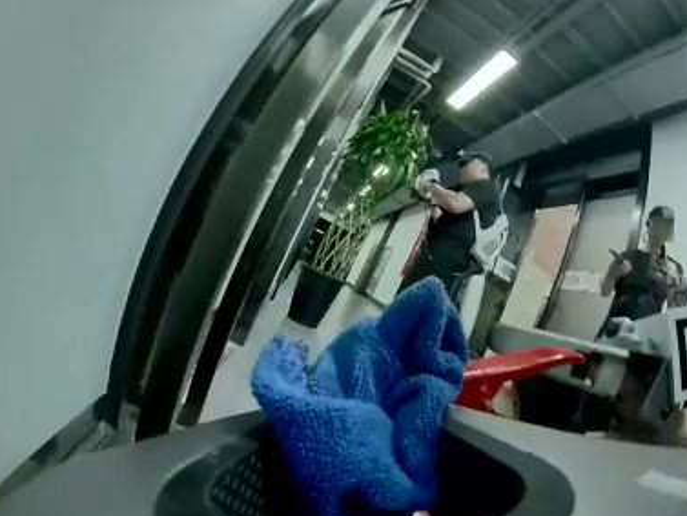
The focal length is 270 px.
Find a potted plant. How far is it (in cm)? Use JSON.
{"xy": [387, 152], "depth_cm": 179.5}
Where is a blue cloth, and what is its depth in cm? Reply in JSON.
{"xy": [358, 422], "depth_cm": 8.0}
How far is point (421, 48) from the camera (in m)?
2.716
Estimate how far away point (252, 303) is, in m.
1.147
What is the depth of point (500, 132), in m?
3.197
